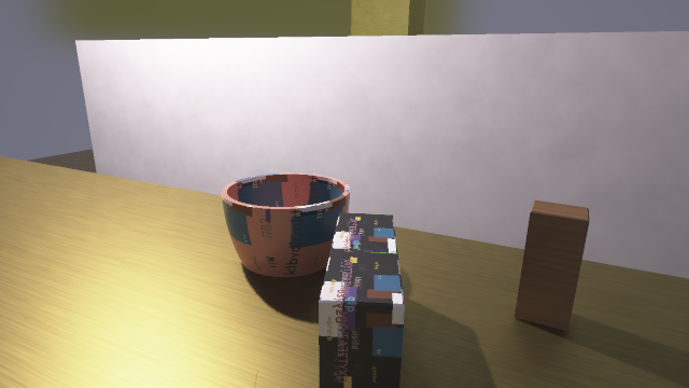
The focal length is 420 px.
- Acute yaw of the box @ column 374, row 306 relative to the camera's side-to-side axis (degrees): 86°
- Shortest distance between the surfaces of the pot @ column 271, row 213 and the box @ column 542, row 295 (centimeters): 13.1 centimeters
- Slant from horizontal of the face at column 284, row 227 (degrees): 85°
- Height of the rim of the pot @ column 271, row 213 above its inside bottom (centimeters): 5.6 centimeters
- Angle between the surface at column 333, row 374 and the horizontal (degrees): 90°
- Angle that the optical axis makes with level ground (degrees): 17°
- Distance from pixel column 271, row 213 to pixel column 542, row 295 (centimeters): 18.5 centimeters
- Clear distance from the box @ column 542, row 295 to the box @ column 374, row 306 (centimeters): 8.0 centimeters
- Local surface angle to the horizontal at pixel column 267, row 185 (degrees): 87°
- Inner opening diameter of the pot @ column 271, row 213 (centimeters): 9.5 centimeters
